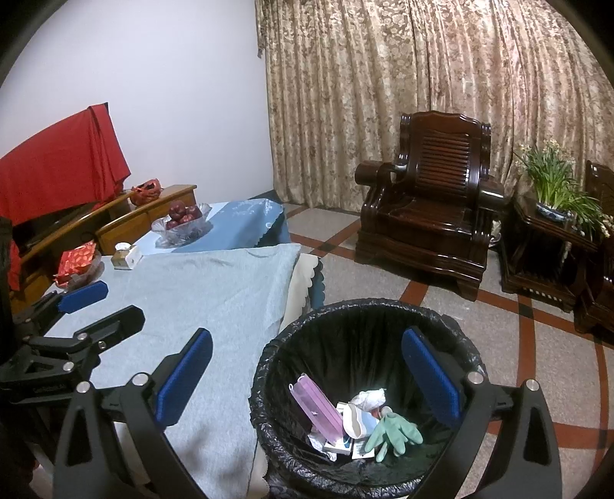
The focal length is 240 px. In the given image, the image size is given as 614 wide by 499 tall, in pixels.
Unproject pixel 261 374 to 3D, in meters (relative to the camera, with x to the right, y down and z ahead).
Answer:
(-0.066, 0.162, 0.310)

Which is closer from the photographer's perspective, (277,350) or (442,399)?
(442,399)

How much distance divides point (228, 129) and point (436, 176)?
1977 mm

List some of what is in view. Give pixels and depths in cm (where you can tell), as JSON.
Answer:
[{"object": "black liner", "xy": [357, 307], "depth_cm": 41.6}, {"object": "red packet dish", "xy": [77, 263]}, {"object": "tissue box", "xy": [125, 255], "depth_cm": 66.6}, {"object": "light blue cloth", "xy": [215, 292], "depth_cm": 53.5}, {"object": "pink face mask", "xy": [315, 407], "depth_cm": 36.8}, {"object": "green rubber glove", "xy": [393, 432], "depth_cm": 34.8}]

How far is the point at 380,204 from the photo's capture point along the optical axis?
4.276 feet

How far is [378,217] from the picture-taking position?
128.9 cm

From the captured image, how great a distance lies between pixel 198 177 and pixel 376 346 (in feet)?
7.06

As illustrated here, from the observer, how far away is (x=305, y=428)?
359 millimetres

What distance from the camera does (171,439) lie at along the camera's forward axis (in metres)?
0.23

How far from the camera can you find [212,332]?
425 mm

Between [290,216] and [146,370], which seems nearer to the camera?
[146,370]

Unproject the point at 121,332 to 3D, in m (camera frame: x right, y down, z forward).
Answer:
(-0.114, 0.044, 0.107)

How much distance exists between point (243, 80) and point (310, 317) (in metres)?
2.66

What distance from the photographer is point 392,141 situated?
1727mm

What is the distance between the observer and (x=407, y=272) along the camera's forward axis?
4.479ft

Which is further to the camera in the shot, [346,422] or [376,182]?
[376,182]

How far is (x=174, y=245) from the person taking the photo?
822 mm

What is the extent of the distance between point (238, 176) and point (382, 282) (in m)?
1.86
